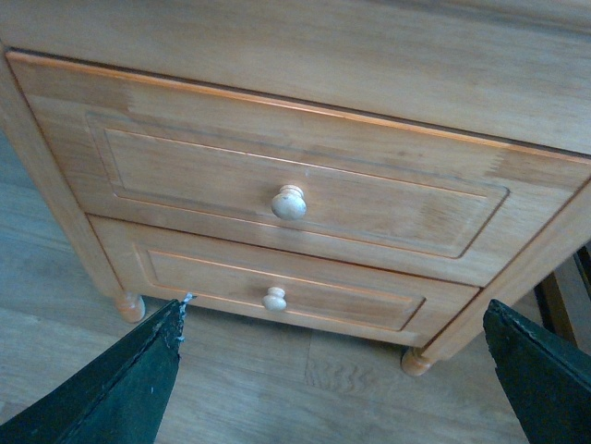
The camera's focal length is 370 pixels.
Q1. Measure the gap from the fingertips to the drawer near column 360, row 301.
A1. approx. 11.4 in

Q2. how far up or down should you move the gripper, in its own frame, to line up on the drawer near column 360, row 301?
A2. 7.3 in down

